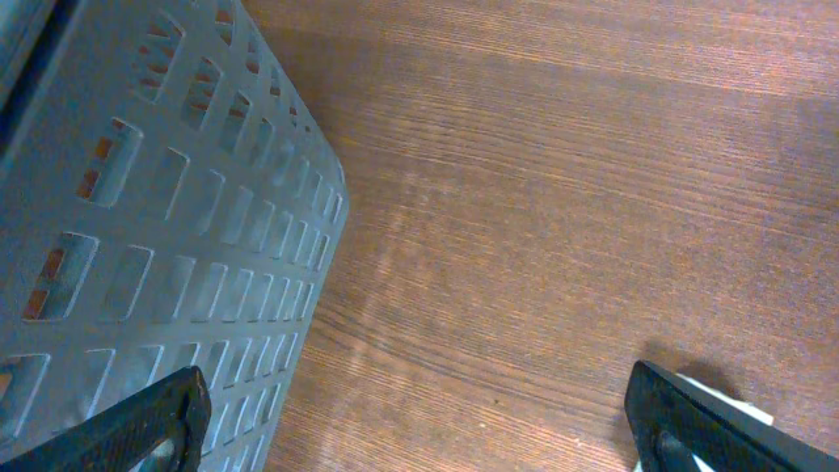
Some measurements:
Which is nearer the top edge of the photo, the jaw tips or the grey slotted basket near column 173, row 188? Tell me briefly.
The grey slotted basket near column 173, row 188 is closer to the top edge than the jaw tips.
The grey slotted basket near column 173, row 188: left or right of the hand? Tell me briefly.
left
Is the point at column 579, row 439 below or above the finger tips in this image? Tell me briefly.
In the image, the point at column 579, row 439 is below the finger tips.
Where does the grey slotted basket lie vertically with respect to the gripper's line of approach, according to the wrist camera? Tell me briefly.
That's 20 millimeters up, gripper frame.
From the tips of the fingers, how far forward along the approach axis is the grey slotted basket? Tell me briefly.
Roughly 78 millimeters.
